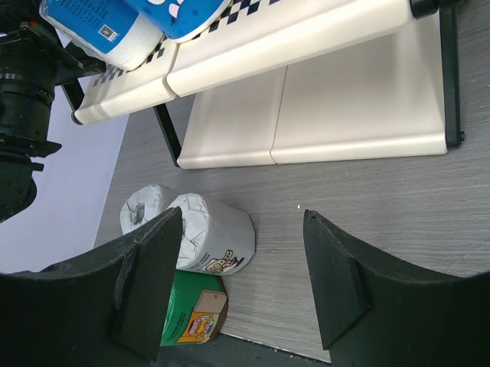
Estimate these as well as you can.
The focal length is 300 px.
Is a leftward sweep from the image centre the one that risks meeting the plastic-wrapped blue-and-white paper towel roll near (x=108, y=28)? Yes.
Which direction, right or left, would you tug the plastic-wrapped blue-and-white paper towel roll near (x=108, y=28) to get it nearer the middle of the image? Right.
